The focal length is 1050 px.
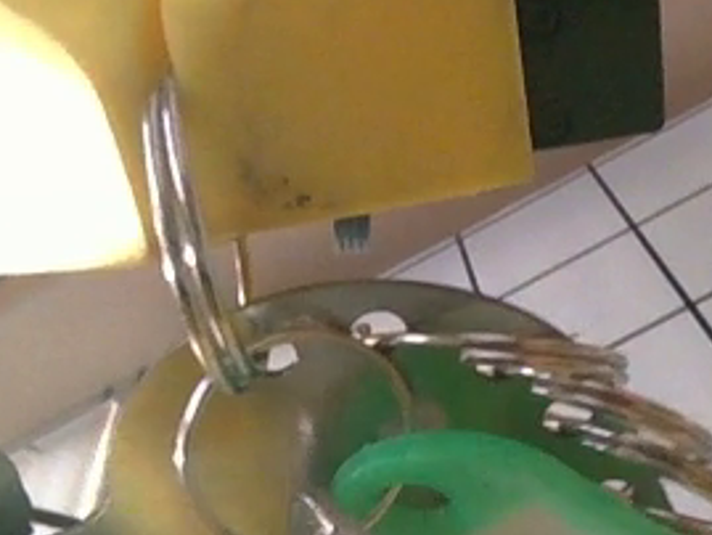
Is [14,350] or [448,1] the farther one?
[14,350]

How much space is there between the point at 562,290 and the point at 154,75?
20.96 inches

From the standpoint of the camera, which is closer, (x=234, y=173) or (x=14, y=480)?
(x=234, y=173)

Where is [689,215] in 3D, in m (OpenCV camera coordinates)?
(0.188, -0.029, 0.575)

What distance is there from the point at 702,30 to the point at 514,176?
67.6 cm

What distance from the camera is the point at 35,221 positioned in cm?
8.2

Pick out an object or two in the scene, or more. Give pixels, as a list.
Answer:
- keyring (173, 268)

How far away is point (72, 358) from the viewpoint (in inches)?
31.42

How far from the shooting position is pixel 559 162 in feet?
2.36

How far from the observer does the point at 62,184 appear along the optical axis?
0.248 ft

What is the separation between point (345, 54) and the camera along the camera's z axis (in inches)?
2.86

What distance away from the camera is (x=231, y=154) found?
68mm

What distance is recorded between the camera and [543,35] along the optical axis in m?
0.14

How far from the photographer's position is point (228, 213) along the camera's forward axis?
0.226 feet

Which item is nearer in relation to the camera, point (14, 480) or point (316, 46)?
point (316, 46)

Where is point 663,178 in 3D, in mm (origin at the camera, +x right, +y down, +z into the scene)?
(187, -54, 623)

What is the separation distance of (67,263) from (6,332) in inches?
29.24
